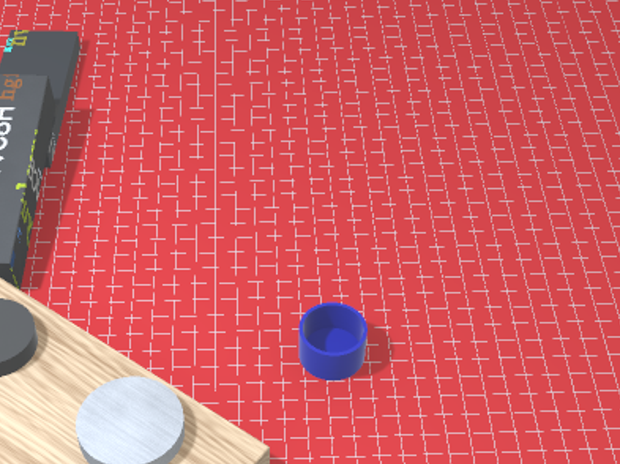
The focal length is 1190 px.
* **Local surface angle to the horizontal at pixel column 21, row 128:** 8°
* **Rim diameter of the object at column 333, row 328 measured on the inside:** 1.1 inches
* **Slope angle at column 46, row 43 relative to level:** 0°
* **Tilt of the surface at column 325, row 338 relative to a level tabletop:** 1°
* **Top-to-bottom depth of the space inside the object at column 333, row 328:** 0.7 inches
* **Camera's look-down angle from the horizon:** 47°
